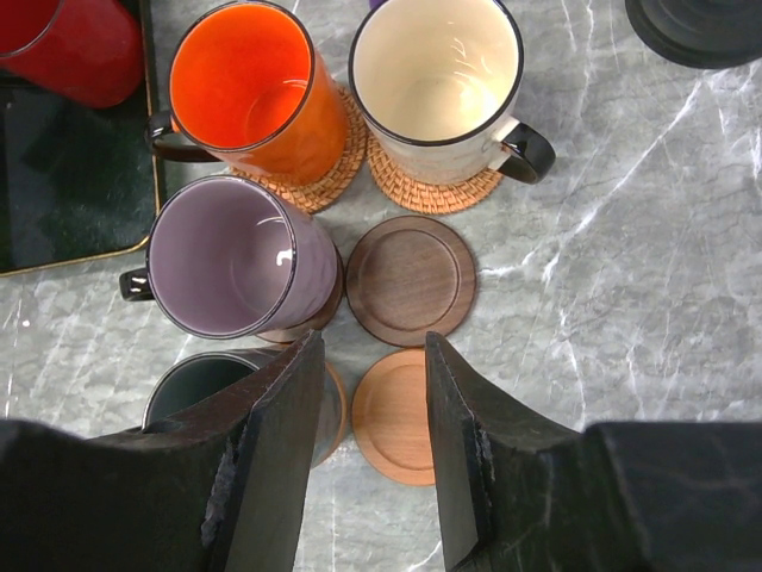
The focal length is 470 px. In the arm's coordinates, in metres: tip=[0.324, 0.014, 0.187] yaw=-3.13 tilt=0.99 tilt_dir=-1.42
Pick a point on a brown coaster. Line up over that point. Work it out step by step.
Brown coaster: at (411, 268)
Going straight down, the gripper lands at: (436, 336)
Gap right in the image ≈ -0.015 m
Gap up in the image ≈ 0.046 m
Image right, in the arm's axes = (cos(yaw), sin(yaw)) = (cos(-3.13), sin(-3.13)) = (-1.000, -0.012)
Image up, in the arm's axes = (-sin(yaw), cos(yaw)) = (0.012, -1.000)
Move = gap right × image right + gap up × image up = -0.015 × (-1.000, -0.012) + 0.046 × (0.012, -1.000) = (0.016, -0.046) m
Goal = tip + move = (0.324, 0.014) + (0.016, -0.046) = (0.340, -0.032) m
Distance to move = √(0.016² + (-0.046)²) = 0.049 m
Lined up to begin with (within 0.02 m)? 0.049 ≥ 0.02, so no
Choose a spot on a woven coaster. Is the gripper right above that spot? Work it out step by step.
Woven coaster: at (422, 197)
Going straight down, the gripper lands at: (436, 336)
Gap right in the image ≈ -0.008 m
Gap up in the image ≈ 0.095 m
Image right, in the arm's axes = (cos(yaw), sin(yaw)) = (cos(-3.13), sin(-3.13)) = (-1.000, -0.012)
Image up, in the arm's axes = (-sin(yaw), cos(yaw)) = (0.012, -1.000)
Move = gap right × image right + gap up × image up = -0.008 × (-1.000, -0.012) + 0.095 × (0.012, -1.000) = (0.009, -0.095) m
Goal = tip + move = (0.324, 0.014) + (0.009, -0.095) = (0.333, -0.081) m
Distance to move = √(0.009² + (-0.095)²) = 0.095 m
Lined up (within 0.02 m)? 0.095 ≥ 0.02, so no
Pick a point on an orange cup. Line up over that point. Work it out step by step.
Orange cup: at (255, 100)
Going straight down, the gripper lands at: (436, 336)
Gap right in the image ≈ -0.126 m
Gap up in the image ≈ 0.168 m
Image right, in the arm's axes = (cos(yaw), sin(yaw)) = (cos(-3.13), sin(-3.13)) = (-1.000, -0.012)
Image up, in the arm's axes = (-sin(yaw), cos(yaw)) = (0.012, -1.000)
Move = gap right × image right + gap up × image up = -0.126 × (-1.000, -0.012) + 0.168 × (0.012, -1.000) = (0.128, -0.166) m
Goal = tip + move = (0.324, 0.014) + (0.128, -0.166) = (0.452, -0.152) m
Distance to move = √(0.128² + (-0.166)²) = 0.210 m
Lined up to begin with (within 0.02 m)? 0.210 ≥ 0.02, so no
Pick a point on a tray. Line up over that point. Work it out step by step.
Tray: at (83, 193)
Going straight down, the gripper lands at: (436, 336)
Gap right in the image ≈ -0.284 m
Gap up in the image ≈ 0.113 m
Image right, in the arm's axes = (cos(yaw), sin(yaw)) = (cos(-3.13), sin(-3.13)) = (-1.000, -0.012)
Image up, in the arm's axes = (-sin(yaw), cos(yaw)) = (0.012, -1.000)
Move = gap right × image right + gap up × image up = -0.284 × (-1.000, -0.012) + 0.113 × (0.012, -1.000) = (0.285, -0.110) m
Goal = tip + move = (0.324, 0.014) + (0.285, -0.110) = (0.609, -0.096) m
Distance to move = √(0.285² + (-0.110)²) = 0.305 m
Lined up to begin with (within 0.02 m)? 0.305 ≥ 0.02, so no
